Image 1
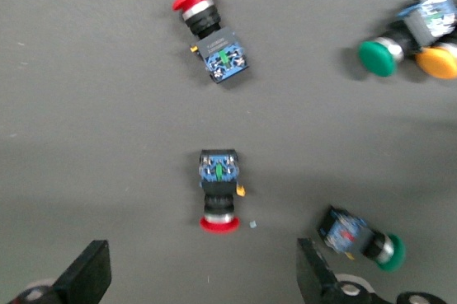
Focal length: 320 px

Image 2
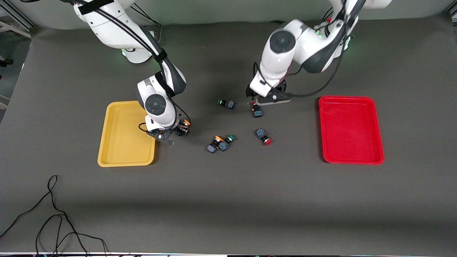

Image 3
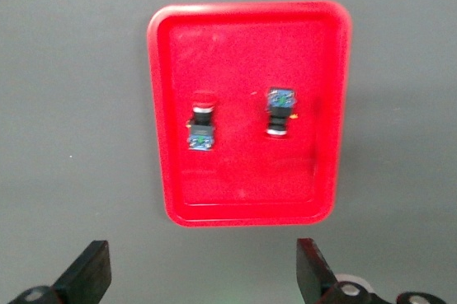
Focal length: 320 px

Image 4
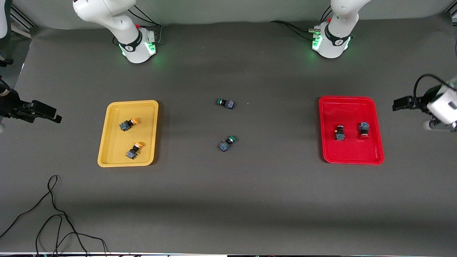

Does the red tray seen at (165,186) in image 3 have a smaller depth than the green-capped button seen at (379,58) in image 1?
No.

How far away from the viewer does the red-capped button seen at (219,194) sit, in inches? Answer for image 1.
11.9in.

